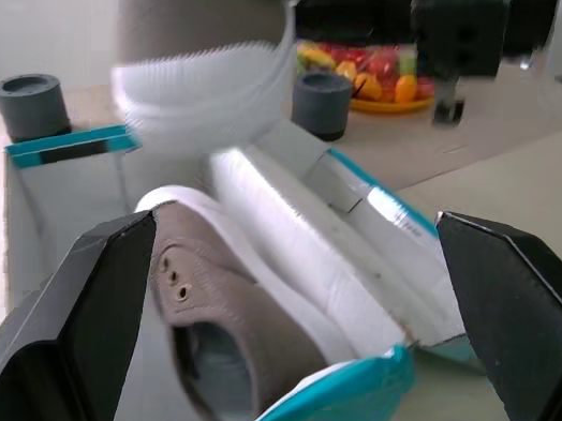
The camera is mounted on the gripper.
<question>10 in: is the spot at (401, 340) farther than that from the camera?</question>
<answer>no</answer>
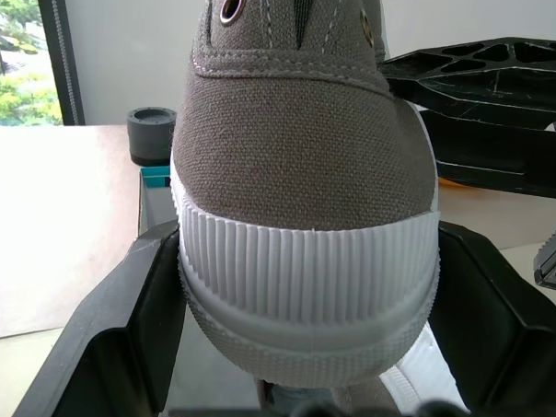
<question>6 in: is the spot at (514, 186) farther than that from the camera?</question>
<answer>no</answer>
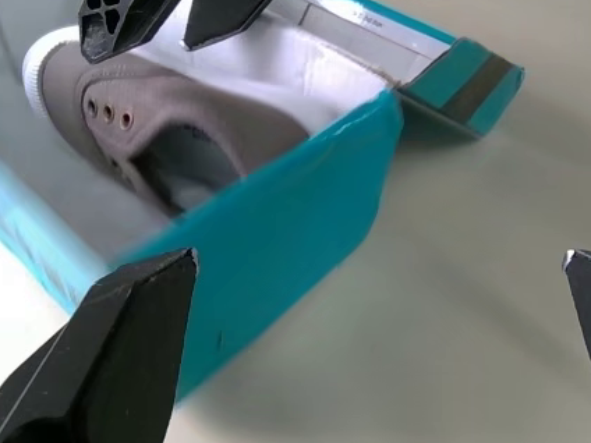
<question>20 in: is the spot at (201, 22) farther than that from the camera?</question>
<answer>no</answer>
